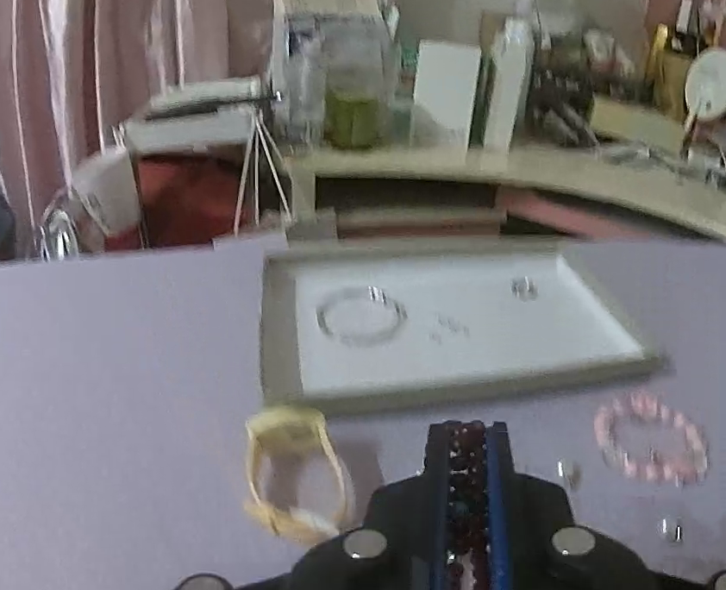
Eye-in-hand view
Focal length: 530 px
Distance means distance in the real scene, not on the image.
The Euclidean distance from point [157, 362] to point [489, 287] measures 11.9 inches.
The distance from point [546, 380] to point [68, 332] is 15.8 inches.
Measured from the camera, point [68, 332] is 16.6 inches away.
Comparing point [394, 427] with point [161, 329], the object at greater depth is point [161, 329].
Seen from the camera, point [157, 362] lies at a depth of 15.5 inches.
